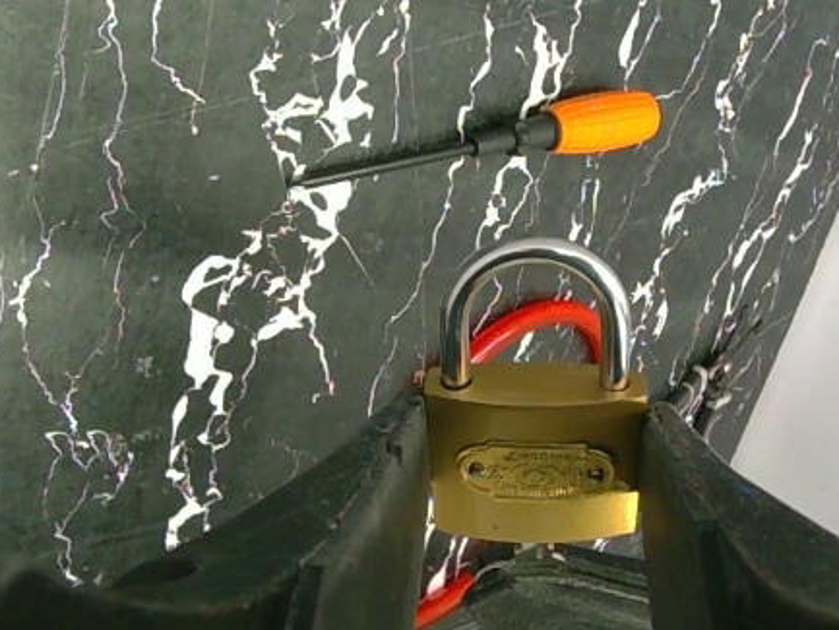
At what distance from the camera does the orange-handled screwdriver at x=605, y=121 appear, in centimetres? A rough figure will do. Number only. 38
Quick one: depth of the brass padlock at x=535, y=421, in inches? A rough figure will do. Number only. 5
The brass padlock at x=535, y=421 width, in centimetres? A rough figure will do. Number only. 4
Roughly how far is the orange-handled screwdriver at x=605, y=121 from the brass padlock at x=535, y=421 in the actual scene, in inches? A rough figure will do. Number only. 11
